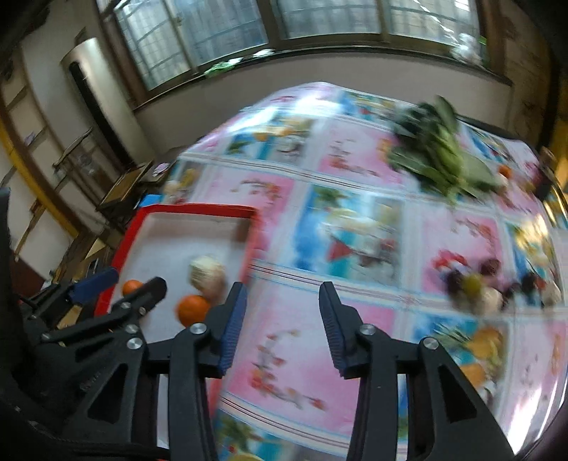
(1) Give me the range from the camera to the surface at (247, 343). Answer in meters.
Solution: 0.180 meters
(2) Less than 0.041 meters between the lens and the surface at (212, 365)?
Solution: no
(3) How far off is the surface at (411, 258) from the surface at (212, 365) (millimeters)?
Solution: 200 millimeters
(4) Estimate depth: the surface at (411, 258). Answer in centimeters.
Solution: 19.0 centimeters
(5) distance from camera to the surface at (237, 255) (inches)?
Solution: 9.1 inches
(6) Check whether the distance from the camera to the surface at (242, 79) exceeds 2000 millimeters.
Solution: no
